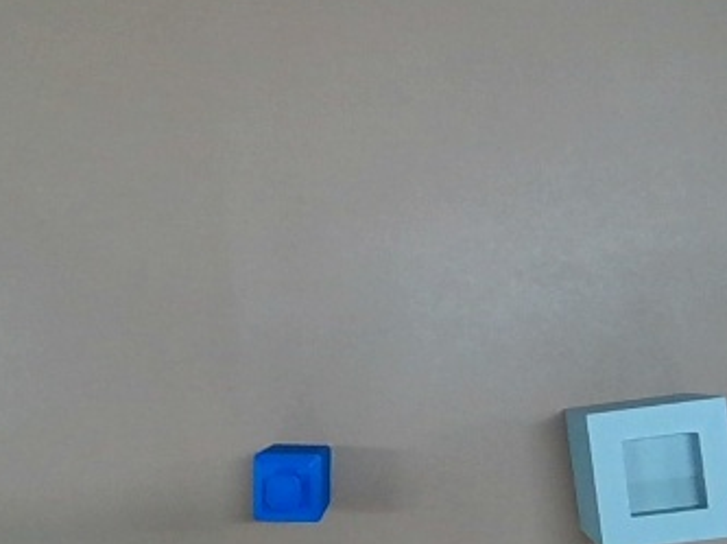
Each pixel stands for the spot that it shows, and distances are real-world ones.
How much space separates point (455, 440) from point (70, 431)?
0.293 metres

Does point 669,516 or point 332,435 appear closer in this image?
point 669,516

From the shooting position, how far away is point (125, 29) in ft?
2.183

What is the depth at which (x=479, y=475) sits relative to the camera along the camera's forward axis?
0.615 meters

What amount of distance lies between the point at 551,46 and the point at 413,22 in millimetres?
104

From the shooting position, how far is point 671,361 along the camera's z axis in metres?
0.615

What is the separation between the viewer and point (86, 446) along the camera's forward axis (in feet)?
2.083

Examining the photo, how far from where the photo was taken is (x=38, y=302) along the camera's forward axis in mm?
648

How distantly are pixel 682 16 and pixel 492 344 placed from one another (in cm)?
28.1

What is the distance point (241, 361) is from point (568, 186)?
0.910 feet

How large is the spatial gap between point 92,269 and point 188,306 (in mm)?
80

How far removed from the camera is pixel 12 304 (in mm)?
649

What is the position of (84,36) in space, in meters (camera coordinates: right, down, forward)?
(-0.215, -0.180, 0.667)

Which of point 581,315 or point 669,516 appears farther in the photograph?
point 581,315

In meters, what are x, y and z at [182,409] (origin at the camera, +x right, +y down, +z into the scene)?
(-0.138, 0.105, 0.633)

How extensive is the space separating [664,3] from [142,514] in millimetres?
548

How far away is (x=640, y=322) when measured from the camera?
0.620 metres

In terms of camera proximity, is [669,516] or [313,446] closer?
[669,516]

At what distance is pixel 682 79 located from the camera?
0.636 meters

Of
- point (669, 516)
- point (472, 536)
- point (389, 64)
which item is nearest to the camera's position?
point (669, 516)

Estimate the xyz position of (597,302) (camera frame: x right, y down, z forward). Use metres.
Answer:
(0.173, 0.023, 0.623)

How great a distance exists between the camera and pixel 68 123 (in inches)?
26.01

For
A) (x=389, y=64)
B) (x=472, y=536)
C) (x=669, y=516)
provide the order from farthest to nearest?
(x=389, y=64) → (x=472, y=536) → (x=669, y=516)
